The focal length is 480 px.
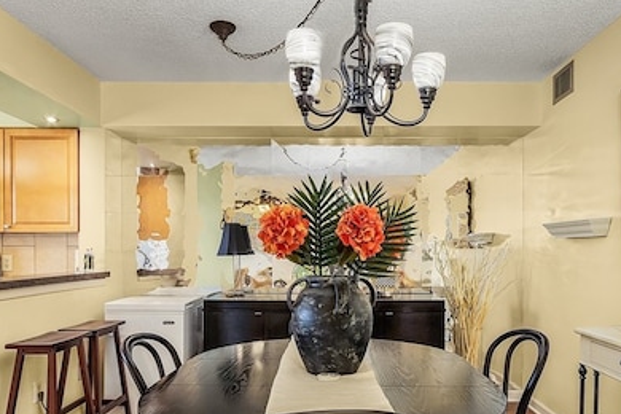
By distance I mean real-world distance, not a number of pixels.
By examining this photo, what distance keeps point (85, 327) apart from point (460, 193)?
10.0ft

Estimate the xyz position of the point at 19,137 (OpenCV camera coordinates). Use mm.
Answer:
(-2194, -508, 3797)

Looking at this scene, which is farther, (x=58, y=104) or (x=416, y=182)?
(x=416, y=182)

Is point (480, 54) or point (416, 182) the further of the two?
point (416, 182)

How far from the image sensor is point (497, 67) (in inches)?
135

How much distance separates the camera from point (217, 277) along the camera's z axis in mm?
4150

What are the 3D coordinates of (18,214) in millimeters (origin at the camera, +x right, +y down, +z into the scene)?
(-2203, 69, 3740)

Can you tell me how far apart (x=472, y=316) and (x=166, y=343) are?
2.54 meters

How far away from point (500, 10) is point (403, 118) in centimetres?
122

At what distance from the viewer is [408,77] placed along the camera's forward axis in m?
3.62

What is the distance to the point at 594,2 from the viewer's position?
8.32ft

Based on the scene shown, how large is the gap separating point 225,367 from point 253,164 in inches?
96.2

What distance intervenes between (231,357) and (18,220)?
2.50 meters

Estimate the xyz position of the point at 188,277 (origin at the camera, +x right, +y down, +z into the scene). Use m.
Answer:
(-1.04, 0.62, 4.15)

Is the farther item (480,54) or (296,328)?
(480,54)

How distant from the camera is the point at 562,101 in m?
3.33

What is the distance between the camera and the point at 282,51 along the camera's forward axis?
3.16 metres

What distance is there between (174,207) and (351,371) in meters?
2.85

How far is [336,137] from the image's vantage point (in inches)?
161

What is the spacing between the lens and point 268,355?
7.10ft

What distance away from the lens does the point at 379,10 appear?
8.63 ft

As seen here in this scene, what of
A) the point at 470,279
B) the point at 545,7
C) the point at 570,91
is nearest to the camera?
the point at 545,7

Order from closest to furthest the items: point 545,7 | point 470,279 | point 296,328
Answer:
point 296,328
point 545,7
point 470,279
